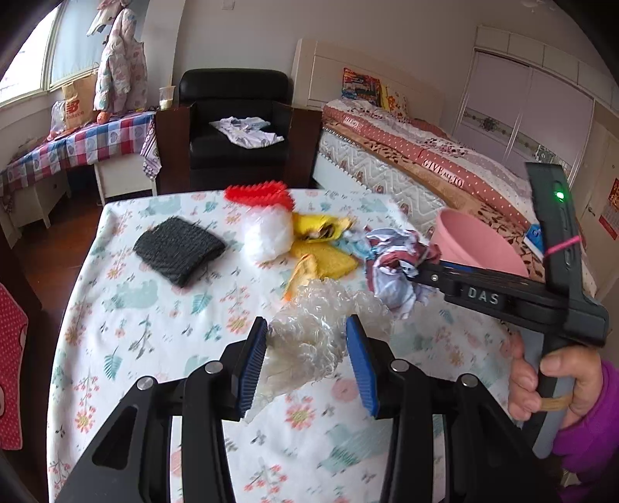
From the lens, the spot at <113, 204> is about 28 cm away.
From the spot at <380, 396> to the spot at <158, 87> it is 194 cm.
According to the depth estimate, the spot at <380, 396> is 6 cm from the camera.
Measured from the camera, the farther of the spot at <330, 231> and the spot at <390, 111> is the spot at <390, 111>.
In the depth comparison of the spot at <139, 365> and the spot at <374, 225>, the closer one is the spot at <139, 365>.
